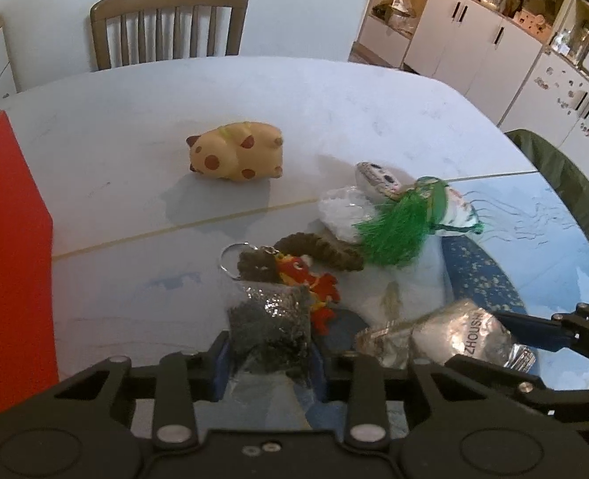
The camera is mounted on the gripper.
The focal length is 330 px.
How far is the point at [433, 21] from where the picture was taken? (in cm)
189.6 cm

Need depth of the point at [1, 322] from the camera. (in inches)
3.9 in

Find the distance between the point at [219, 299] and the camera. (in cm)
20.5 cm

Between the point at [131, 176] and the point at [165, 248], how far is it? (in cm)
8.3 cm

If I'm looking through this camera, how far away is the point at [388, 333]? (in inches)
7.1 in

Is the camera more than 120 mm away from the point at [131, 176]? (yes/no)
yes

